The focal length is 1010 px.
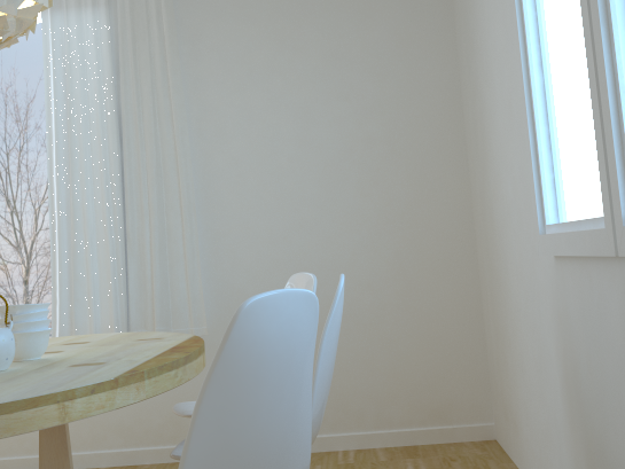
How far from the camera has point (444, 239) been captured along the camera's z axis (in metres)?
5.08

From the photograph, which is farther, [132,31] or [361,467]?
[132,31]

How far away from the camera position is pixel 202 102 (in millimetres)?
5137

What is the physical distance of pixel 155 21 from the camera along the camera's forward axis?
5094 mm

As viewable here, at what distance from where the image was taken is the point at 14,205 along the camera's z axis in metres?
5.25

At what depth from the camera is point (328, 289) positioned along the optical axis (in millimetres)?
5094

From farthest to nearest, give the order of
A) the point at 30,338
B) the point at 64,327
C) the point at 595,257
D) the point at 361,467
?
the point at 64,327 > the point at 361,467 > the point at 30,338 > the point at 595,257

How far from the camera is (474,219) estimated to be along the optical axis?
16.6 feet

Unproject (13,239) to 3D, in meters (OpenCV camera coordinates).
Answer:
(-1.55, 0.02, 5.25)

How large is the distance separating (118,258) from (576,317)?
2682 millimetres

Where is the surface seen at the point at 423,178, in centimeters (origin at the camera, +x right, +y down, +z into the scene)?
(56, -28, 509)

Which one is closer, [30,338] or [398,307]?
[30,338]

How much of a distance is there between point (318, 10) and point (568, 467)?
2729 mm

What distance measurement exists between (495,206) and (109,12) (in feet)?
7.31

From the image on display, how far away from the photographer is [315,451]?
5075 millimetres

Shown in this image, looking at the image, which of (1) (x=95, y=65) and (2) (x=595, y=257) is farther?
(1) (x=95, y=65)

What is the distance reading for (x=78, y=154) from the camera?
507 centimetres

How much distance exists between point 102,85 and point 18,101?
52 cm

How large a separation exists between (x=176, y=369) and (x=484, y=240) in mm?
2509

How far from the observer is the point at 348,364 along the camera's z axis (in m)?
5.09

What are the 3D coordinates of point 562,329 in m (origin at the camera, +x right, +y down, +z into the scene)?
(0.77, 0.29, 3.17)

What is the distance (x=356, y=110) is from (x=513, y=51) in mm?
1644

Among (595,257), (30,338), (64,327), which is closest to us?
(595,257)
